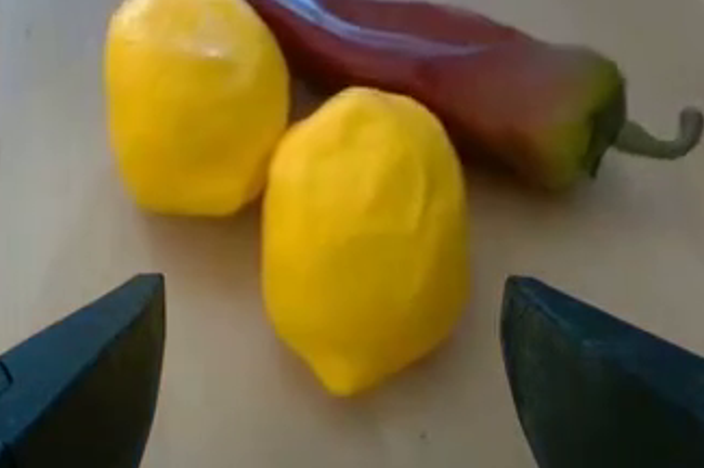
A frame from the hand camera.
Query: Starting your eye at the pepper at (523, 96) in the image and moving it to the lemon at (364, 226), does your gaze move left or right?
Result: left
Query: Sweeping your gaze from the left side of the picture, which of the lemon at (364, 226) or the pepper at (523, 96) would you notice earlier?
Result: the lemon
